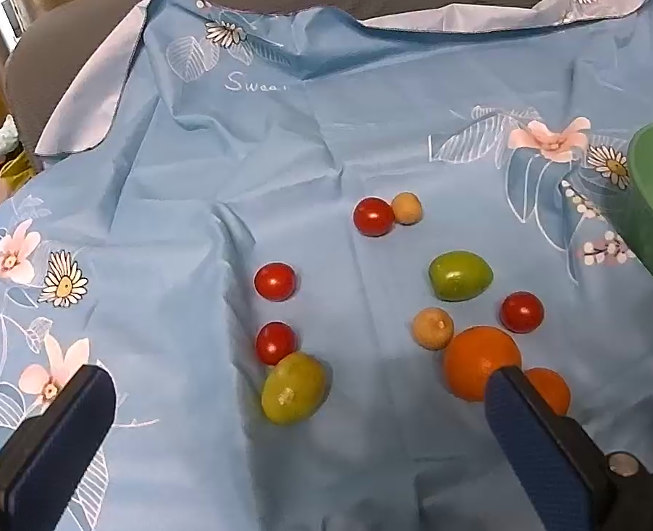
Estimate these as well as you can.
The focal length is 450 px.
- How far is the surface at (198, 469) away from the blue cloth at (376, 146)?
1) 14.6 centimeters
2) 45.2 centimeters
3) 31.0 centimeters
4) 21.2 centimeters
- 3
- How far is the surface at (116, 238) away from the surface at (170, 247)?
1) 4.4 centimeters
2) 7.9 centimeters
- 2
- How far is the surface at (539, 14) away from the surface at (228, 56)?
1) 94.5 centimeters
2) 47.2 centimeters
- 2
- How far is the surface at (645, 95) away from the surface at (264, 313)?
1) 93.4 centimeters
2) 19.9 centimeters
3) 55.8 centimeters
4) 33.3 centimeters
- 3
